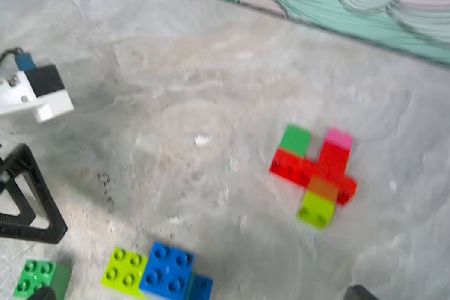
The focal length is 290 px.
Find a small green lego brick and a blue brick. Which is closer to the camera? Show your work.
Small green lego brick: pixel (41, 274), depth ≈ 29.1 cm
Blue brick: pixel (167, 275), depth ≈ 21.4 cm
Depths: 21.4 < 29.1
Answer: blue brick
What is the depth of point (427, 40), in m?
0.481
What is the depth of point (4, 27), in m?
0.568
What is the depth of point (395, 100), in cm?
46.9
